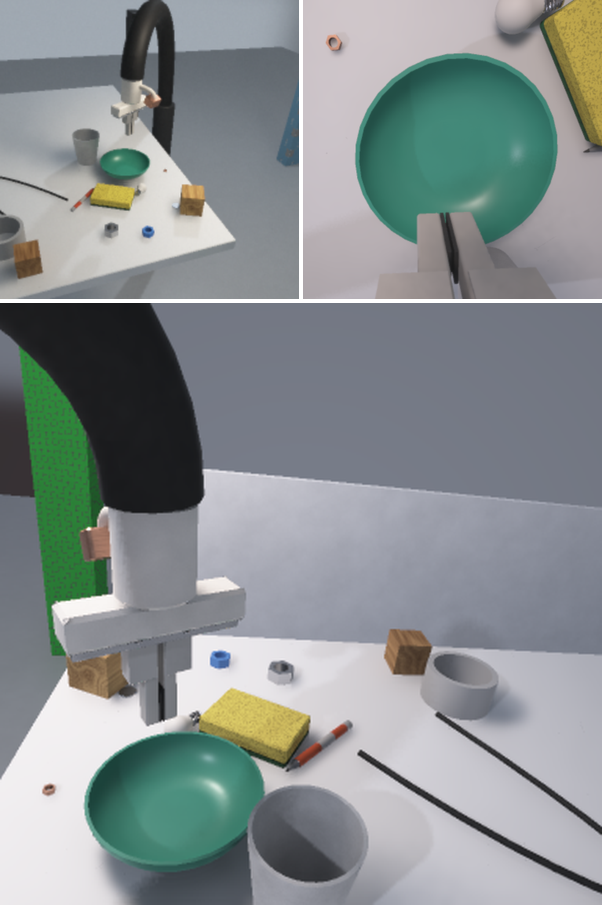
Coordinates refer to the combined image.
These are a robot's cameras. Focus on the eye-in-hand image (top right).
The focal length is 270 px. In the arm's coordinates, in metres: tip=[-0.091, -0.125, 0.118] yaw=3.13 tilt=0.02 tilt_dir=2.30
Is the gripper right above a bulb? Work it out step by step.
Bulb: pixel (522, 13)
Where the gripper would land: (429, 157)
Error right in the image: about 0.061 m
Error up in the image: about 0.100 m
Image right, in the arm's axes = (cos(yaw), sin(yaw)) = (cos(3.13), sin(3.13)) = (-1.000, 0.012)
Image up, in the arm's axes = (-sin(yaw), cos(yaw)) = (-0.012, -1.000)
Move = error right * image right + error up * image up = 0.061 * (-1.000, 0.012) + 0.100 * (-0.012, -1.000) = (-0.062, -0.099) m
Target = tip + move = (-0.091, -0.125) + (-0.062, -0.099) = (-0.153, -0.224) m
Distance to move = sqrt((-0.062)^2 + (-0.099)^2) = 0.117 m
Lined up (within 0.02 m)? 0.117 >= 0.02, so no
